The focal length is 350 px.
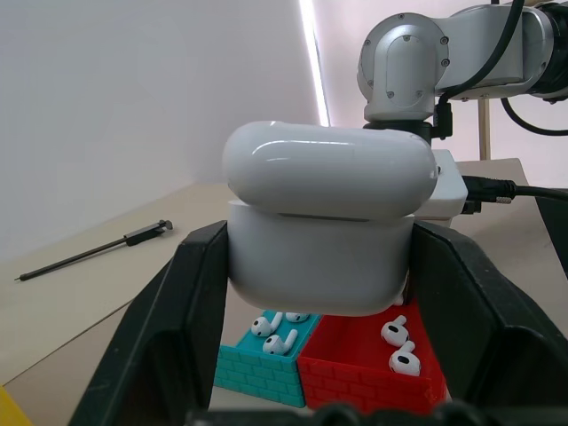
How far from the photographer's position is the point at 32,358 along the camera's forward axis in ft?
0.96

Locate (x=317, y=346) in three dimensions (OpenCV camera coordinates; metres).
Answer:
(0.021, 0.081, 0.216)

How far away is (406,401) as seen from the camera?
0.17 m

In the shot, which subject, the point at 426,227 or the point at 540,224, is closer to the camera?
the point at 426,227

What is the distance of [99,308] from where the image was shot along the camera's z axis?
0.36 meters

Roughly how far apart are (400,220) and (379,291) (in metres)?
0.02

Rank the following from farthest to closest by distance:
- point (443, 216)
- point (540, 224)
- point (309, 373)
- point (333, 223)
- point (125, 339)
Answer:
1. point (540, 224)
2. point (443, 216)
3. point (309, 373)
4. point (333, 223)
5. point (125, 339)

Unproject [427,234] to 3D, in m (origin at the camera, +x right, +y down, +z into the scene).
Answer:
(0.036, 0.005, 0.086)

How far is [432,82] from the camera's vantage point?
0.24 m

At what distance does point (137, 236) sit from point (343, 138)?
52.7cm

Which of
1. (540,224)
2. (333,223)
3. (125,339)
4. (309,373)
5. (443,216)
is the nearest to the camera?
(125,339)

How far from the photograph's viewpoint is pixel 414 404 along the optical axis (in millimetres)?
164

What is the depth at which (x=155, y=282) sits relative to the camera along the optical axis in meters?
0.07

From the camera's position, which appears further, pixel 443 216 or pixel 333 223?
pixel 443 216

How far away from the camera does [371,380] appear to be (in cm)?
17.3

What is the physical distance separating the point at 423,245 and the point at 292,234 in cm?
3.3

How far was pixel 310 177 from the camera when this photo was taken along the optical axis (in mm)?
78

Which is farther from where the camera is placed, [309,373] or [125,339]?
[309,373]

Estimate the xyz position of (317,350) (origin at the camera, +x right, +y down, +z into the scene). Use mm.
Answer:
(21, 83, 215)

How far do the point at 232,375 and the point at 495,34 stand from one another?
28.1cm

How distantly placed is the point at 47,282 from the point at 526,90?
56.5 centimetres

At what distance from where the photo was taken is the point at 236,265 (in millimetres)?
94

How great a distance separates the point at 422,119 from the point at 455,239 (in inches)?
7.50
